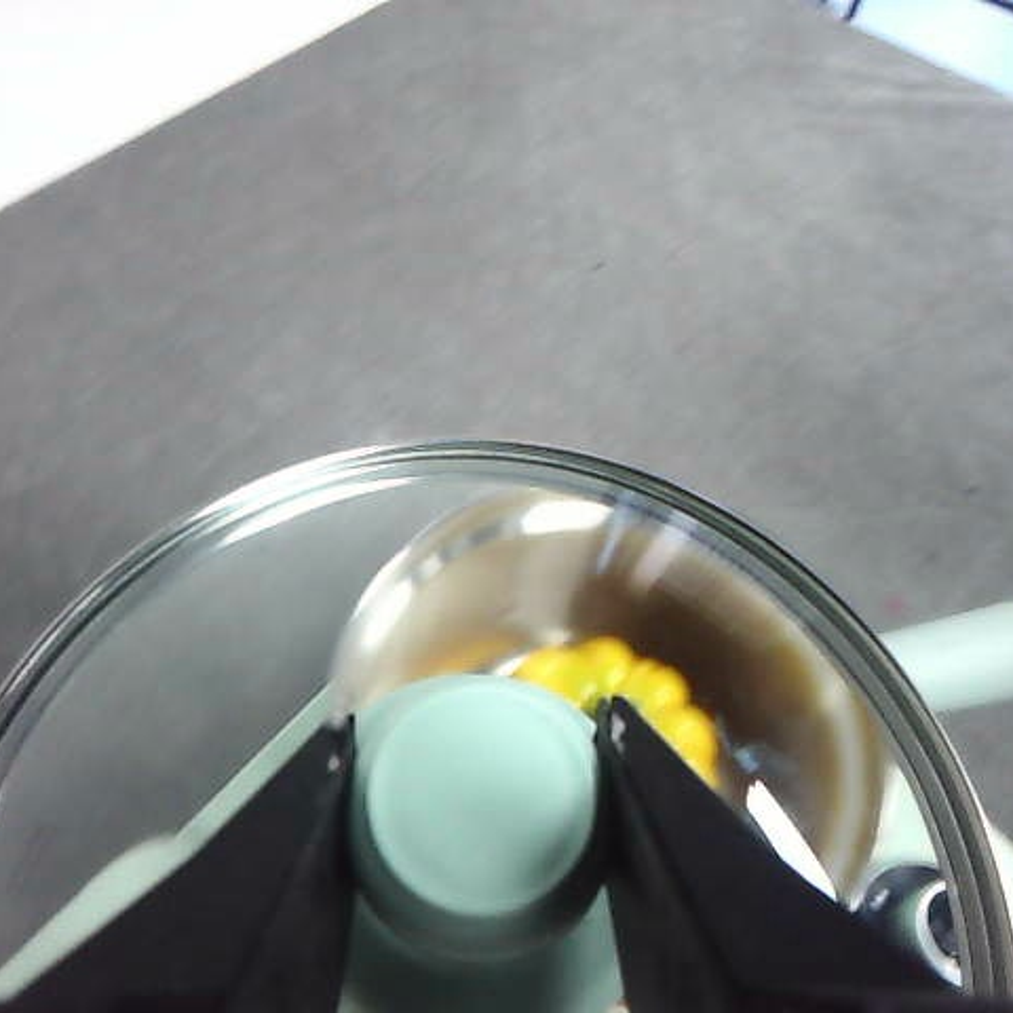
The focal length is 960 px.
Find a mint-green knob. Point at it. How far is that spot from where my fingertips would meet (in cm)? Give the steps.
Where the fingertips would meet: at (485, 737), depth: about 12.3 cm
Mint-green knob: at (473, 803), depth: about 10.3 cm
Ahead = object depth - fingertip depth = 10.3 - 12.3 = -2.0 cm
Right of the fingertips: about -0.1 cm
Down from the fingertips: about 0.2 cm
Straight-line distance = sqrt(ahead^2 + right^2 + down^2) = sqrt((-2.0)^2 + (-0.1)^2 + 0.2^2) = 2.0 cm
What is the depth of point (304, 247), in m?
0.570
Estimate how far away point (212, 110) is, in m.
0.638
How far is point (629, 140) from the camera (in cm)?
66.0
